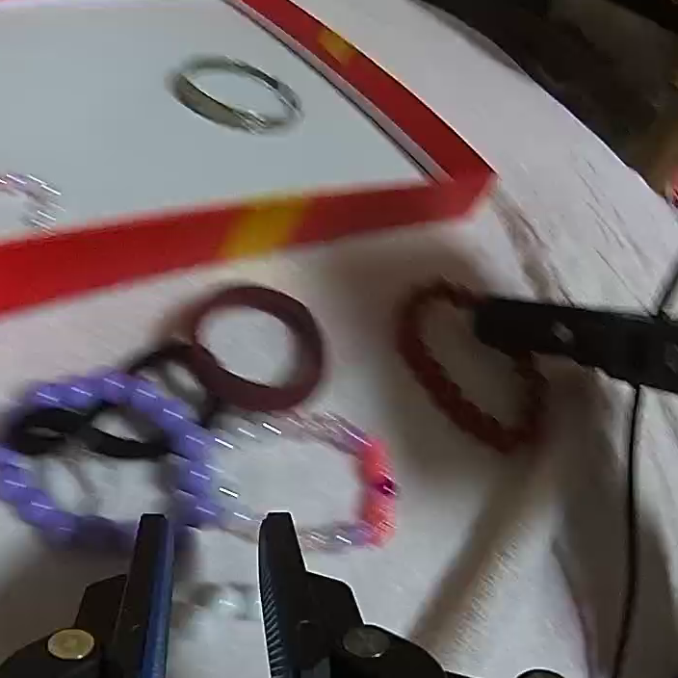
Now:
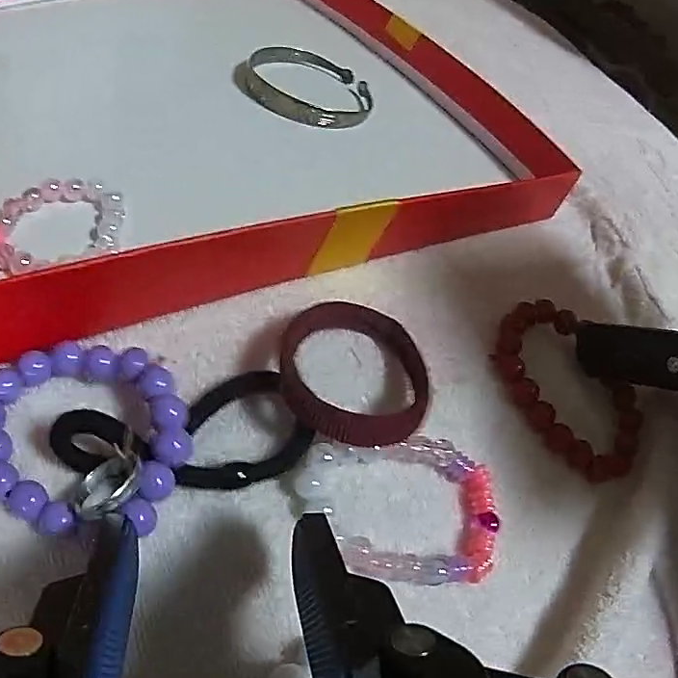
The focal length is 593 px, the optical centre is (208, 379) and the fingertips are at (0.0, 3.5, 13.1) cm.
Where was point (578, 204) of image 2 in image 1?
[495, 206]
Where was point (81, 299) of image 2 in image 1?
[15, 274]
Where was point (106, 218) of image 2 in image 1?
[42, 208]
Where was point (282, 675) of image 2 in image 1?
[186, 616]
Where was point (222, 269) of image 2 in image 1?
[144, 251]
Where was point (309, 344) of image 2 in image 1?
[219, 321]
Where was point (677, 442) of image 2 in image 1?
[581, 420]
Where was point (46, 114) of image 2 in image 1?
out of view
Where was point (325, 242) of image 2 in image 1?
[241, 229]
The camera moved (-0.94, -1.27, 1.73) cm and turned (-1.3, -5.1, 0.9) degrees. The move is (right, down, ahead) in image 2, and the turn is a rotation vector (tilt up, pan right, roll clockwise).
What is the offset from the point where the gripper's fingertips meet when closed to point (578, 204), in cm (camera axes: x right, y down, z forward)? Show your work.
In image 1: (495, 206)
Lens distortion: too large to triangulate
Estimated depth ~ 25.8 cm
Right of the camera ~ 19.5 cm
Down from the camera ~ -9.2 cm
From the fingertips = (right, down, depth) - fingertips = (19.5, -9.2, 25.8) - (0.0, 3.5, 13.1) = (19.5, -12.7, 12.7) cm
If I closed now, would that point be between the fingertips? no
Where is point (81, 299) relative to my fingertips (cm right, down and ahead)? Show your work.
In image 1: (15, 274)
Lens distortion: too large to triangulate
Estimated depth ~ 15.0 cm
Right of the camera = (x - centre x) * depth / focal length = (81 - 208) * 15.0 / 593 = -3.2 cm
Down from the camera = (y - centre y) * depth / focal length = (299 - 379) * 15.0 / 593 = -2.0 cm
From the fingertips = (right, down, depth) - fingertips = (-3.2, -2.0, 15.0) - (0.0, 3.5, 13.1) = (-3.2, -5.5, 1.9) cm
If I closed now, would that point be between the fingertips? no
